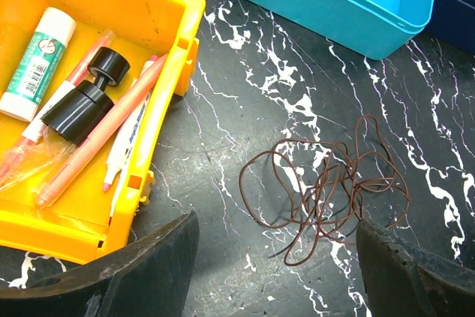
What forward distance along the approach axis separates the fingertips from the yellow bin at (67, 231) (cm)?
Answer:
Around 1.8 centimetres to go.
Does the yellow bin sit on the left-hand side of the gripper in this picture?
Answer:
yes
